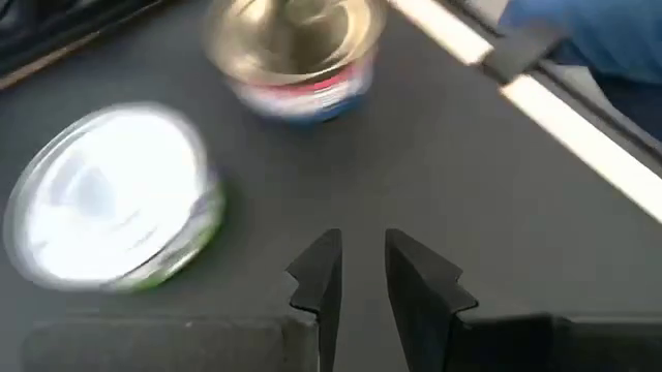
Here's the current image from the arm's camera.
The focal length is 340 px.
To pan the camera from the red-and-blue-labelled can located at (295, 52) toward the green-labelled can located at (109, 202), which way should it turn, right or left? left
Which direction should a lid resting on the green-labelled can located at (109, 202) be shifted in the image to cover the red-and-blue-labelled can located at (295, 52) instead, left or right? right
